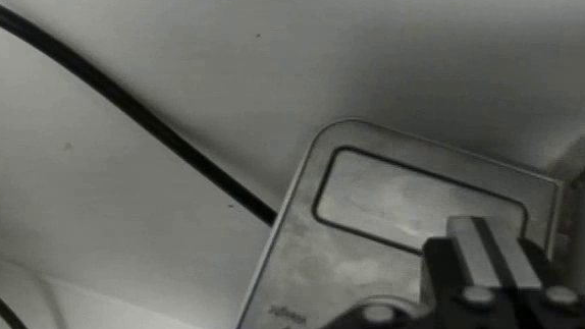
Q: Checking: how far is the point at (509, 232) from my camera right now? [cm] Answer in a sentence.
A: From where the picture was taken, the point at (509, 232) is about 15.8 centimetres away.
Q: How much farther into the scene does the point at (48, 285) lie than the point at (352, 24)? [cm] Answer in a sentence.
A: The extra depth of the point at (48, 285) over the point at (352, 24) is 30.8 centimetres.
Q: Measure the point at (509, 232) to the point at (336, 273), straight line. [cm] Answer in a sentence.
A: A string stretched from the point at (509, 232) to the point at (336, 273) would measure 5.3 centimetres.
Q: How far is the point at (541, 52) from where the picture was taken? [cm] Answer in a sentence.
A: The point at (541, 52) lies at roughly 19.4 centimetres from the camera.
